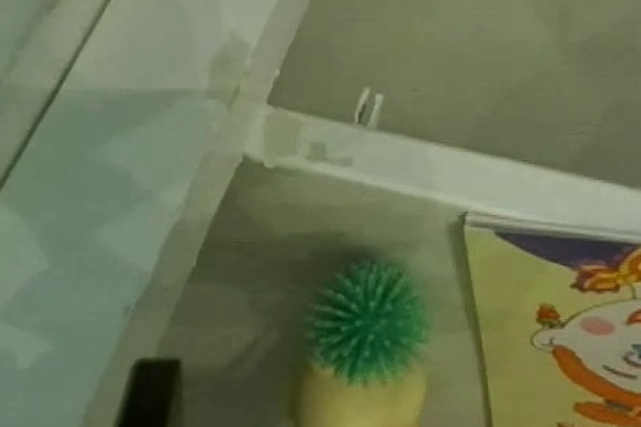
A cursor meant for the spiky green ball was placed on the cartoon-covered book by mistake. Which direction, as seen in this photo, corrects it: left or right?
left
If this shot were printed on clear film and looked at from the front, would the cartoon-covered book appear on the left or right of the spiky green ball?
right
